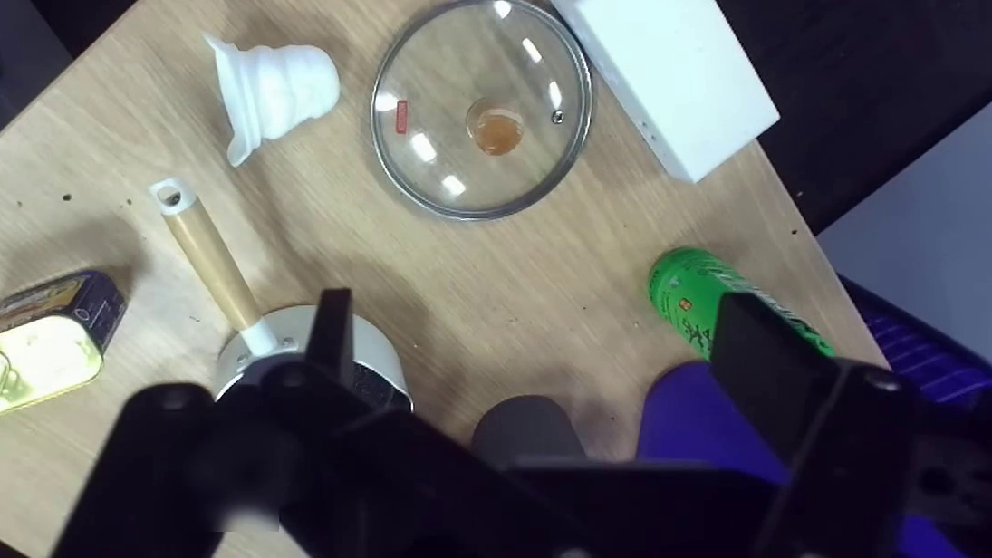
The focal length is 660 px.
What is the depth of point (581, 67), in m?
0.512
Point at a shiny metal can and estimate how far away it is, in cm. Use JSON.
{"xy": [29, 355], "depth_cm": 45.0}
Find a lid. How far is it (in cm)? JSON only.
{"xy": [480, 110], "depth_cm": 46.5}
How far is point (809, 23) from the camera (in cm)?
121.5
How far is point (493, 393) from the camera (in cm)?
62.4
